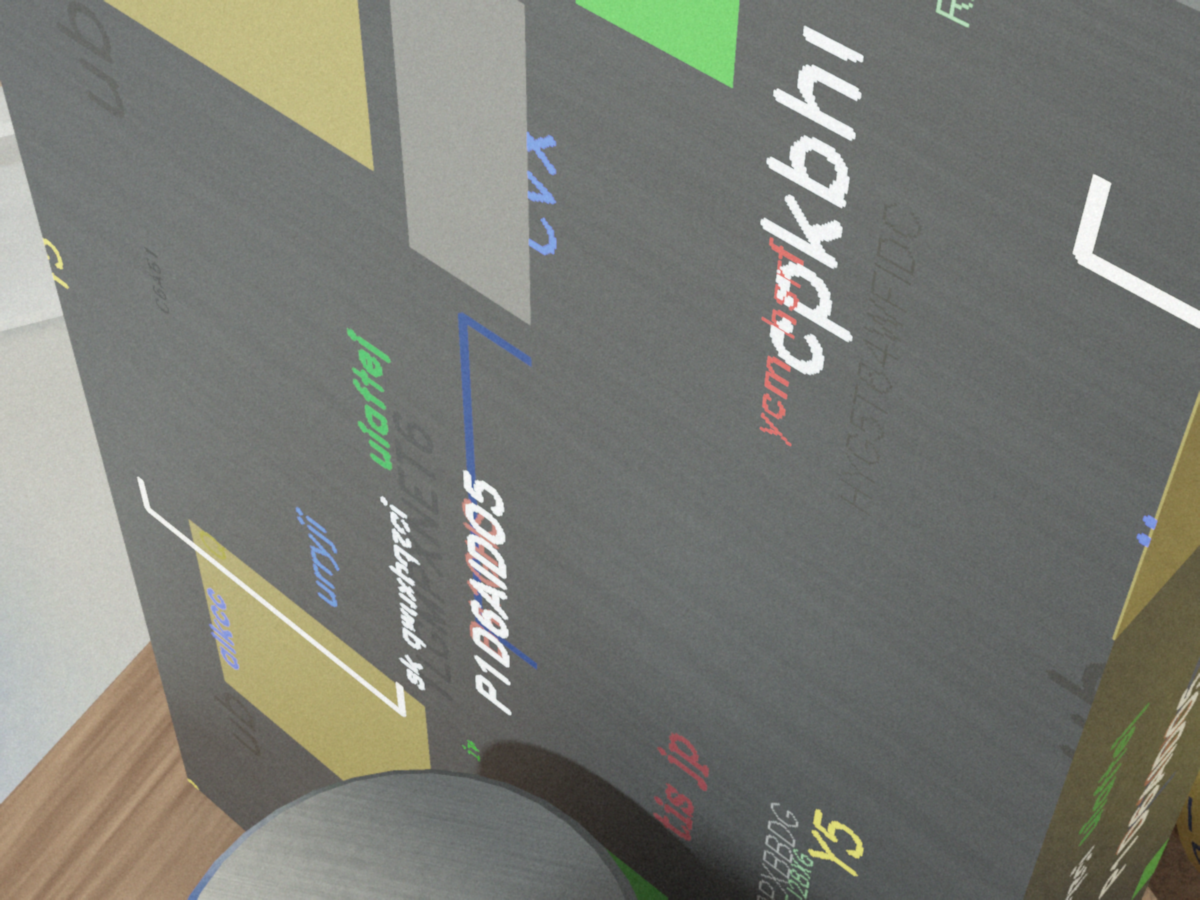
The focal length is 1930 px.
> What's the depth to pixel x=689, y=583? In mm, please. Roughly is fine. Return JSON.
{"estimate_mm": 235}
> Is the separation between pixel x=862, y=327 and the camera under 400 mm? Return JSON.
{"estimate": true}
> What's the depth of pixel x=1189, y=44 in this frame? In mm, please. Roughly is fine. Return JSON.
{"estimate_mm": 142}
> which is nearer, pixel x=464, y=527 or pixel x=875, y=650
Return JSON.
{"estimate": "pixel x=875, y=650"}
> What's the distance from my viewpoint to pixel x=820, y=595? In mm, please. Roughly is fine. Return JSON.
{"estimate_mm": 216}
> what is distance between pixel x=689, y=583 and pixel x=875, y=650
In mm, please. Roughly is fine. Return JSON.
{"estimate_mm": 28}
